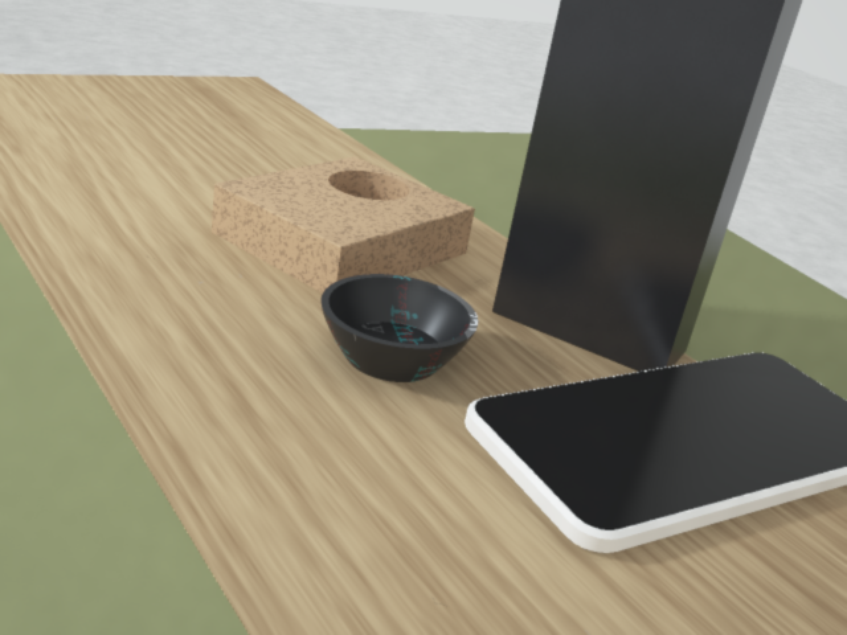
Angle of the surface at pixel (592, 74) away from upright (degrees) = 0
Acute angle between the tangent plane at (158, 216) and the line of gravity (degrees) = 90
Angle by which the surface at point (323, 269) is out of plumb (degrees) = 0
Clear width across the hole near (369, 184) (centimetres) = 4
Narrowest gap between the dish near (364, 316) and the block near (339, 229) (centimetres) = 2
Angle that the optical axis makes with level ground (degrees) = 27
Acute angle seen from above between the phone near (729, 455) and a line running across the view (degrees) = 29
